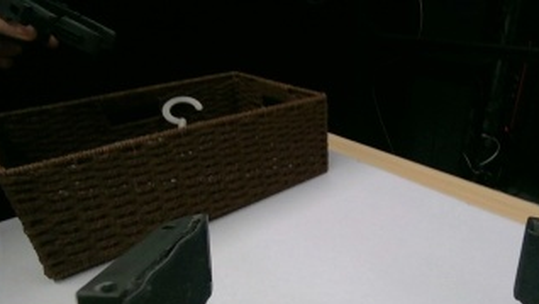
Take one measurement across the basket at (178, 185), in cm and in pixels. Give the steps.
True span ≈ 37.1 cm
Opposite edges: (9, 199), (326, 144)
Apparent span = √((326 - 9)² + (199 - 144)²) = 322 px
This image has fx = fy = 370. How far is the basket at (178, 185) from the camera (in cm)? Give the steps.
Depth = focal length · true span / apparent span = 370 · 37.1 / 322 = 42.6 cm
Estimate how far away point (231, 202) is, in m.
0.474
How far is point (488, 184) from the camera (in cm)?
181.1
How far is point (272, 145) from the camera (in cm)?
48.5
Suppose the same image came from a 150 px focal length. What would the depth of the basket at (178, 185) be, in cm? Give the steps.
Depth = focal length · true span / apparent span = 150 · 37.1 / 322 = 17.3 cm
